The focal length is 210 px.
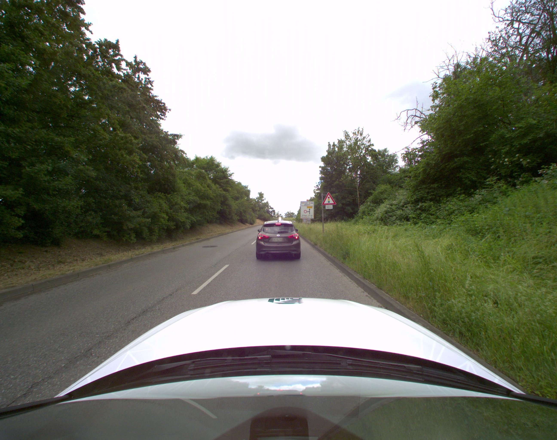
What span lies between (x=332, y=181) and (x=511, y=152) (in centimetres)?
2172

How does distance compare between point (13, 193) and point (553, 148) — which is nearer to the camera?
point (13, 193)

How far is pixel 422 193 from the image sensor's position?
585 inches

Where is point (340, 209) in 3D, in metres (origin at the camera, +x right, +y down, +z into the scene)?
(9.20, -1.48, 33.00)

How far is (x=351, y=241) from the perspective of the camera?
24.8ft

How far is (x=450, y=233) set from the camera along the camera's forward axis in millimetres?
6510

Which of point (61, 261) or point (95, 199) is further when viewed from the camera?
point (95, 199)

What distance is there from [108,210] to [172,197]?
4.52 m

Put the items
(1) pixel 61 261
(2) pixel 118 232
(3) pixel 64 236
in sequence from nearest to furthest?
(1) pixel 61 261 < (3) pixel 64 236 < (2) pixel 118 232

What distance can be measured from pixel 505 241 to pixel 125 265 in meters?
10.9

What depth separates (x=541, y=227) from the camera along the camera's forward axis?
4.39m

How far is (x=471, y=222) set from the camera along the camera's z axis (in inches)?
309

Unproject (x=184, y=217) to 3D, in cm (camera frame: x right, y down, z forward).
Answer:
(-667, -8, 1413)

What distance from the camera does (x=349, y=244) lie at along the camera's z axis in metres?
7.13

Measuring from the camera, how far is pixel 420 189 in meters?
15.0

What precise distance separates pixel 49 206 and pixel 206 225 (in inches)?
654

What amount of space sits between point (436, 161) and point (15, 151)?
18.6 meters

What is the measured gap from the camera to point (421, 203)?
559 inches

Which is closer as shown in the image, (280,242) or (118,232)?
(280,242)

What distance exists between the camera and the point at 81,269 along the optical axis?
586 centimetres

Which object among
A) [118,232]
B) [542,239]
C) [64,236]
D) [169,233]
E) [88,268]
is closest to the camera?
[542,239]

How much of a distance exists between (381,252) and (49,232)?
10688mm

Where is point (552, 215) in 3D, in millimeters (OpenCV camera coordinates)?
(6057, -80, 4667)
